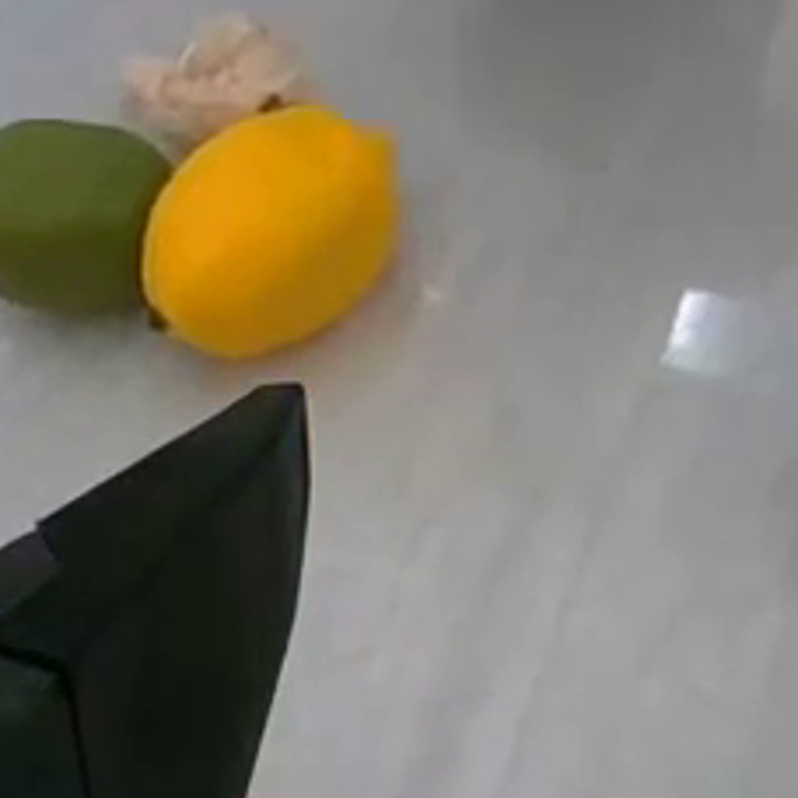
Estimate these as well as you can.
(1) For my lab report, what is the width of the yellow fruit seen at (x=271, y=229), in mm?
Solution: Just about 57 mm.
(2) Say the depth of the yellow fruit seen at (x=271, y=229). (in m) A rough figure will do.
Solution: Maybe 0.26 m.
